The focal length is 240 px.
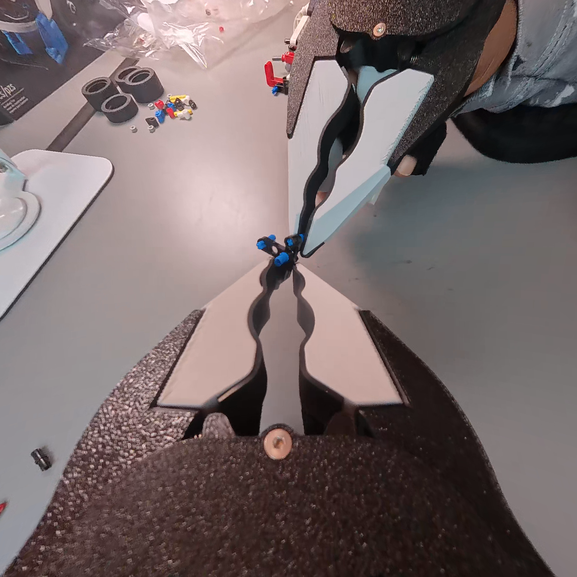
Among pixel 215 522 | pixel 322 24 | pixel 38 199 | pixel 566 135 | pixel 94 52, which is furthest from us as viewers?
pixel 94 52

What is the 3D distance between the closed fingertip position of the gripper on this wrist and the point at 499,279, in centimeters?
15.8

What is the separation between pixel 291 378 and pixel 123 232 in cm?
22.1

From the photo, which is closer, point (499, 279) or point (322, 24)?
point (322, 24)

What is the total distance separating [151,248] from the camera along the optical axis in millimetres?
232

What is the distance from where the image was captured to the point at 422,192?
220 mm

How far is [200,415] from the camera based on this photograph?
0.202 ft

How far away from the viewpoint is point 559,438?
137mm

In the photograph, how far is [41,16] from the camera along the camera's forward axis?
347 millimetres

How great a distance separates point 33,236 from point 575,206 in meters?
0.501

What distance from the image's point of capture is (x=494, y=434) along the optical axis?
0.466 ft

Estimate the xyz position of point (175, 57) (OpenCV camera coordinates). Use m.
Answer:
(-0.179, -0.367, 0.384)

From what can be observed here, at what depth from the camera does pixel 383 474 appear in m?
0.047

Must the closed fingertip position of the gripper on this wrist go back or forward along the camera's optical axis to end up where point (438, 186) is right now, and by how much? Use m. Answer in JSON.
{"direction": "forward", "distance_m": 0.067}

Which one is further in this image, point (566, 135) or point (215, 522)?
point (566, 135)

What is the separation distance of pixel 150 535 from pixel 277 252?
12.3 centimetres

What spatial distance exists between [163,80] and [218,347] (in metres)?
0.464

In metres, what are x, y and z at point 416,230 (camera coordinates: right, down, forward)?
(0.108, -0.049, 0.205)

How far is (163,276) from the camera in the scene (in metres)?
0.217

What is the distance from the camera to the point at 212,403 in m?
0.064

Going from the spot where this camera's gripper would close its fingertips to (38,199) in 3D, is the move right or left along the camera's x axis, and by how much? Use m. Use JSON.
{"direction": "left", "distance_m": 0.281}

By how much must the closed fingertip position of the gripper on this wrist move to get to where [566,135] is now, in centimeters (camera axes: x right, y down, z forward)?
(23.4, -11.4, 5.1)

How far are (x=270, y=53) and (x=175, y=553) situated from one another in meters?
0.498

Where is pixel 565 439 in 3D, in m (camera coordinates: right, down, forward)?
(0.157, 0.086, 0.137)

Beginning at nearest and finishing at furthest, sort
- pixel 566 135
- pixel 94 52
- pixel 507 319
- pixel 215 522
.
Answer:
pixel 215 522 → pixel 507 319 → pixel 566 135 → pixel 94 52

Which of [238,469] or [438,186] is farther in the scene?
[438,186]

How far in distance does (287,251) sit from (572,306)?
19.8 cm
